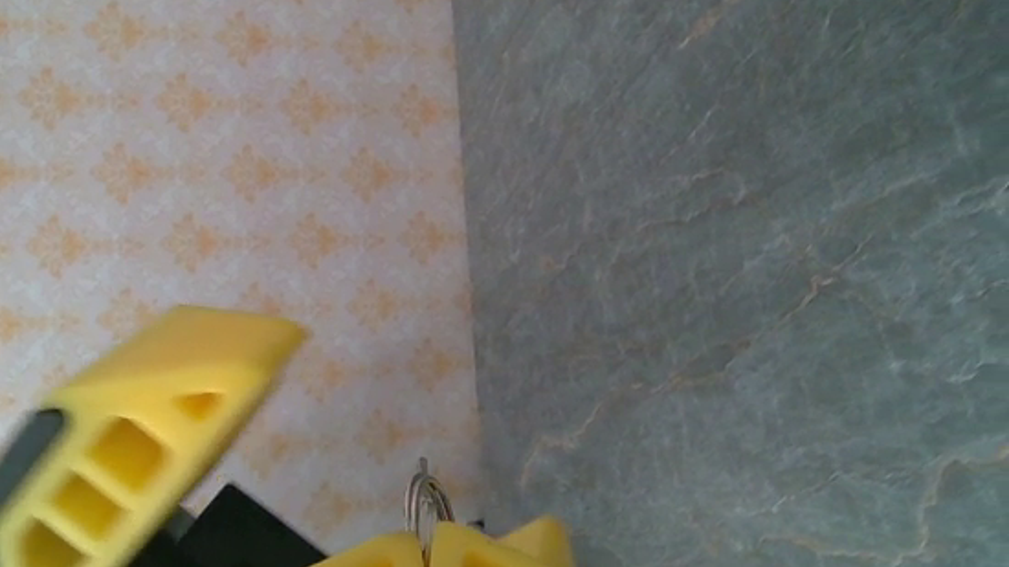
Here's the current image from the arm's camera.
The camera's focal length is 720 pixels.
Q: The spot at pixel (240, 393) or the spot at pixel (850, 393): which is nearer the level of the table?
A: It's the spot at pixel (850, 393).
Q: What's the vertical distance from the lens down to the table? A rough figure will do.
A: The camera is at 28cm.
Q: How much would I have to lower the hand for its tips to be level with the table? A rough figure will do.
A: I'd estimate 26cm.
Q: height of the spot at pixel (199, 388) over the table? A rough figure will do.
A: It's 28cm up.
